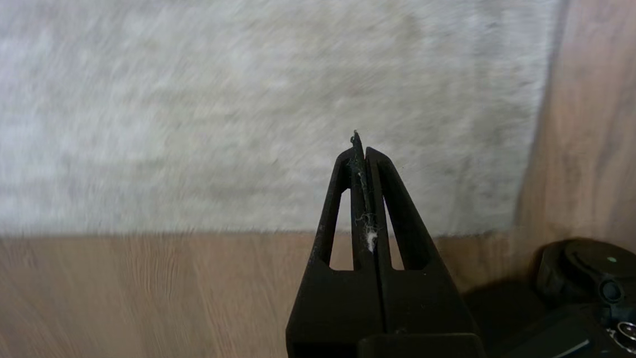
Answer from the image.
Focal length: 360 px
**Estimate the real-world distance between the rug seen at column 253, row 82 and the spot at pixel column 557, row 252. (in inches)**
Close to 19.1in.

**What is the distance between the camera and the rug seen at column 253, row 82, in inches?**
I'd say 17.6in.

**Guess how far the spot at pixel column 557, row 252 is from the lens. (in inches)**
Somewhere near 20.0in.

**Which one is less deep in the scene, the spot at pixel column 187, row 173 or the spot at pixel column 187, row 38?**
The spot at pixel column 187, row 38, by the look of it.

**Camera distance of the spot at pixel column 10, row 39, in inches?**
17.6in, roughly.

